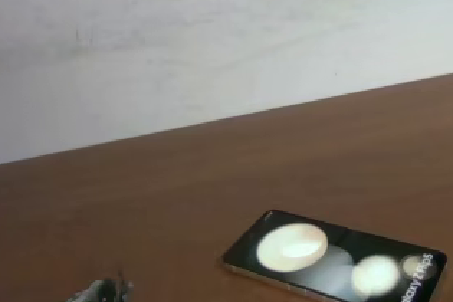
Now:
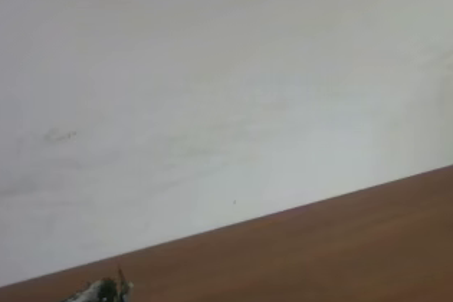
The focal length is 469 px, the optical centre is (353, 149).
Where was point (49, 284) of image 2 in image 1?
[161, 139]
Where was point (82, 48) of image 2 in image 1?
out of view
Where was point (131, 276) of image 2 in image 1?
[235, 138]
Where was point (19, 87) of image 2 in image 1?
out of view
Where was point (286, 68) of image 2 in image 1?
out of view
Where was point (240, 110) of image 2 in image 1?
out of view
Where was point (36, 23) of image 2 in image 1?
out of view
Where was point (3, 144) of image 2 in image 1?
out of view
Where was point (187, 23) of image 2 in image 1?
out of view
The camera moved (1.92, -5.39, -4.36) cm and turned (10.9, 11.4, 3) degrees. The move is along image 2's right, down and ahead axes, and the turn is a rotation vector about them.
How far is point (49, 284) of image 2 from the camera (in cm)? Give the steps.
In image 1: (161, 139)
Lens distortion: small
Corrected for the turn = (161, 139) rotated by (-10.9, -11.4, -3) degrees = (38, 247)
Shift in y = 247 - 284 = -37 px
Pixels from centre = 247 - 149 = 98 px
Depth = (focal length * move down - pixels from centre * move ahead) / shift = (469 * (-5.39) - 98 * (-4.36)) / (-37) = (-2527.91 - (-427.28)) / (-37) = -2100.63 / (-37) = 56.8 cm
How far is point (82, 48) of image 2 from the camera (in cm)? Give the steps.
In image 1: out of view, so can't triangulate
Estimated depth ≈ 52.8 cm
